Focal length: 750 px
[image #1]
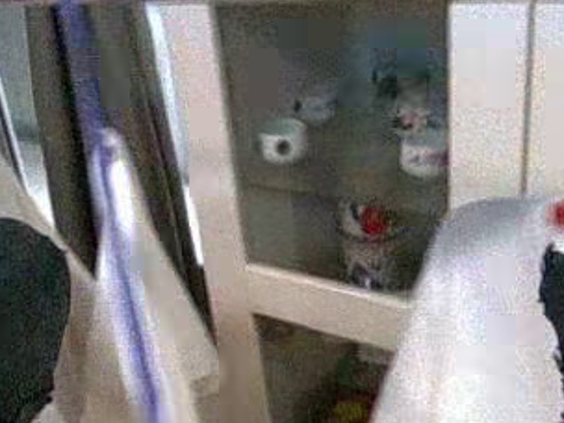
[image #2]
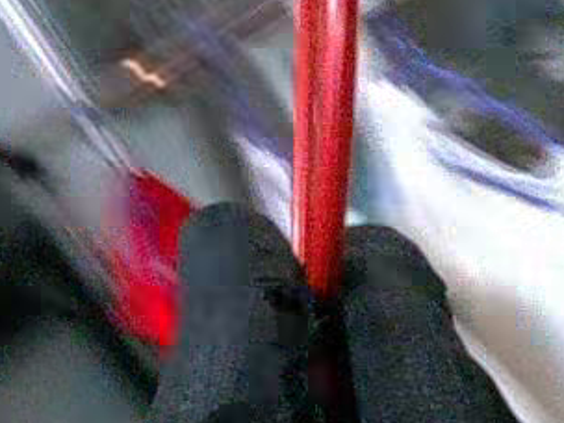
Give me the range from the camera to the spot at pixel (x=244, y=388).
0.063 meters.
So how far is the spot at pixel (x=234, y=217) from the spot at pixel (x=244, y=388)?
0.028 meters.
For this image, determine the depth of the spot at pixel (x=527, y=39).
0.889 meters.
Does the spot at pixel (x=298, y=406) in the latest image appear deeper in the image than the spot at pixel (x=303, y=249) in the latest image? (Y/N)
N.
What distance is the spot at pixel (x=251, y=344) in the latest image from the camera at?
0.067 meters.
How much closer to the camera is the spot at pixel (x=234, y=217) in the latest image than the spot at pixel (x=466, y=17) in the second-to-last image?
0.536 meters.
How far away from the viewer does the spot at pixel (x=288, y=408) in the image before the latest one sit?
1.024 meters.
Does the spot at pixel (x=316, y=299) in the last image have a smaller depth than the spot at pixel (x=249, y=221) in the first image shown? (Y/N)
Y.
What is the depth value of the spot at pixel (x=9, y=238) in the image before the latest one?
0.091 meters.
